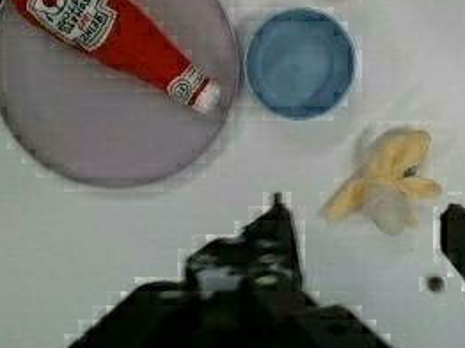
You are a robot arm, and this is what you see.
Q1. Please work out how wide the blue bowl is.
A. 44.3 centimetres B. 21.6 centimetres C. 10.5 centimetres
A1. C

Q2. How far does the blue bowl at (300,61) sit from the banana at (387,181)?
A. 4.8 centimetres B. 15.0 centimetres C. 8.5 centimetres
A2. B

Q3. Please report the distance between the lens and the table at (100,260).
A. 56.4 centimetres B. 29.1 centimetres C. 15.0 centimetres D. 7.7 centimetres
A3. A

